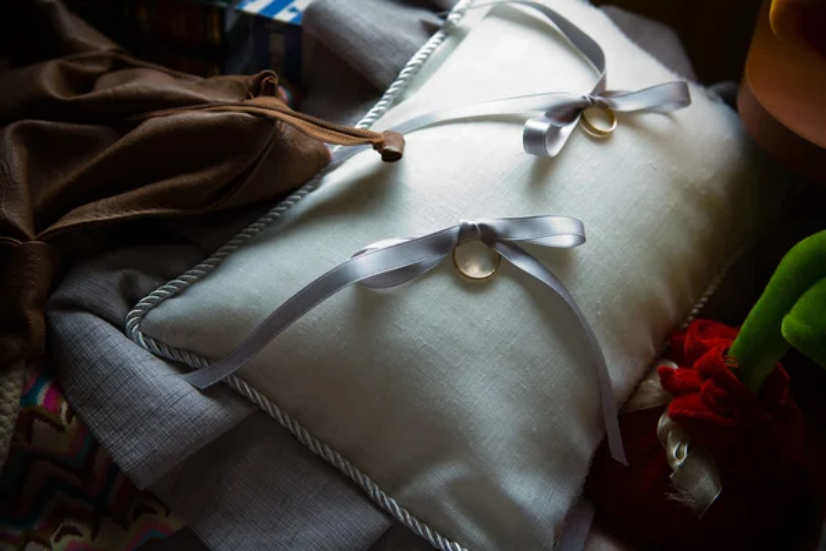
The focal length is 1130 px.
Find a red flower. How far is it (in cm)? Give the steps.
Position in the image: (728, 398)
Opposite edges: (671, 343), (793, 456)
Span in the image = √((793 - 671)² + (456 - 343)²) = 166 px
Actual span ≈ 7.5 cm
Depth = focal length × actual span / span in the image = 1130 × 7.5 / 166 = 51.1 cm
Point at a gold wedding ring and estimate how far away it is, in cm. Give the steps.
Position in the image: (475, 261)
Opposite edges: (453, 255), (499, 265)
Span in the image = √((499 - 453)² + (265 - 255)²) = 47 px
Actual span ≈ 2.0 cm
Depth = focal length × actual span / span in the image = 1130 × 2.0 / 47 = 48.1 cm
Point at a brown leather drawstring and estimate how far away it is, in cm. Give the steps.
Position in the image: (302, 126)
Opposite edges: (136, 117), (404, 145)
Span in the image = √((404 - 136)² + (145 - 117)²) = 269 px
Actual span ≈ 12.1 cm
Depth = focal length × actual span / span in the image = 1130 × 12.1 / 269 = 50.8 cm
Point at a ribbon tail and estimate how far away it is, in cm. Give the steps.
Position in the image: (324, 291)
Opposite edges: (186, 379), (456, 227)
Span in the image = √((456 - 186)² + (379 - 227)²) = 310 px
Actual span ≈ 13.0 cm
Depth = focal length × actual span / span in the image = 1130 × 13.0 / 310 = 47.4 cm
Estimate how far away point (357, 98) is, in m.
0.59
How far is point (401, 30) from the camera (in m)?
0.59
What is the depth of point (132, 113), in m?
0.52
